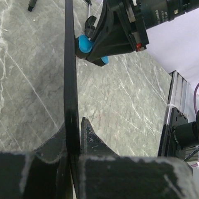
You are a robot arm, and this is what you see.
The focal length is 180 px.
depth of the eraser near (x=83, y=43) = 288 millimeters
the eraser near (x=83, y=43) distance from the spot at (x=81, y=66) = 138 millimeters
farthest of the spot at (x=44, y=151) and the spot at (x=10, y=78) = the spot at (x=10, y=78)
the spot at (x=124, y=72) distance from viewpoint = 515 millimeters
viewer distance to the spot at (x=81, y=66) = 424 millimeters
line length the spot at (x=44, y=151) to the spot at (x=168, y=65) = 714 millimeters
Euclidean the spot at (x=124, y=72)–the spot at (x=10, y=78) = 311 millimeters
